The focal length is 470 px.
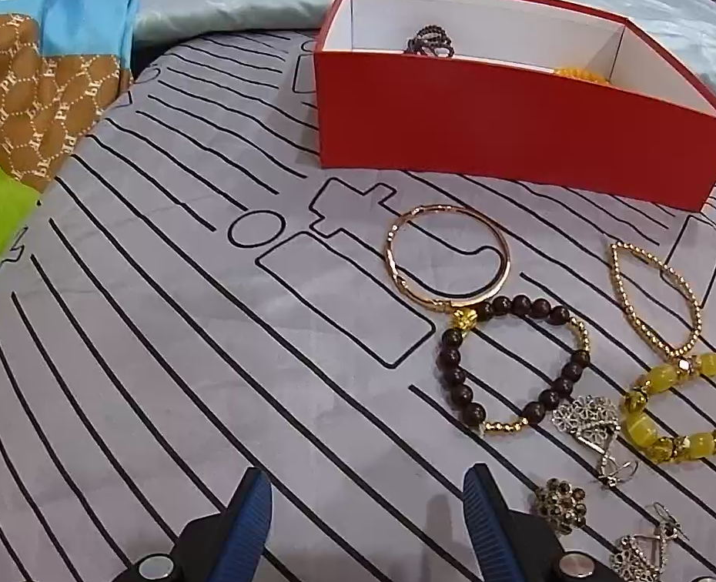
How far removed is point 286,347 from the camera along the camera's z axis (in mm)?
172

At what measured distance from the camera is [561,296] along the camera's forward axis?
188mm

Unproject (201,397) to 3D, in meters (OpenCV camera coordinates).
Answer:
(-0.056, 0.037, 0.158)

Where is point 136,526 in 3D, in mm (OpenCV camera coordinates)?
(-73, 74, 128)

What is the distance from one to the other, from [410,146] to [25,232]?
0.703 ft

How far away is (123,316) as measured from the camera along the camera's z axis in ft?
0.588

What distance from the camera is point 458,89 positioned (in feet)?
0.654

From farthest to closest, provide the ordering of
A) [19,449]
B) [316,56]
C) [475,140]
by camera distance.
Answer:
[475,140]
[316,56]
[19,449]

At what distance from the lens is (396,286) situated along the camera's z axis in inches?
7.48

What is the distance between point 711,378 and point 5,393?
304 millimetres

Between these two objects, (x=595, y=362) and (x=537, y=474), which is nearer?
(x=537, y=474)

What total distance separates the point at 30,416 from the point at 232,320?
0.093m

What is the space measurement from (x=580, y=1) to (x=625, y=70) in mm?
185

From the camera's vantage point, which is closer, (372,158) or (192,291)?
(192,291)

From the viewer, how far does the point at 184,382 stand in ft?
0.531

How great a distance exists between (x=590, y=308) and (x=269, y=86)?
0.250m

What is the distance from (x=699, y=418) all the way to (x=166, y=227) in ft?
0.825

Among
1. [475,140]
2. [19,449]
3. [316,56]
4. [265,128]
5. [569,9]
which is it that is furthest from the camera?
[569,9]

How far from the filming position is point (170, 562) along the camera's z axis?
2.74 inches

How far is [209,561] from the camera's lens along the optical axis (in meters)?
0.073

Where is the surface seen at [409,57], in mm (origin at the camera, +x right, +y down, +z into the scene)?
(22, -103, 189)

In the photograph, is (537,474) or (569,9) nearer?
(537,474)

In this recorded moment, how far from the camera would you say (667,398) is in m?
0.158
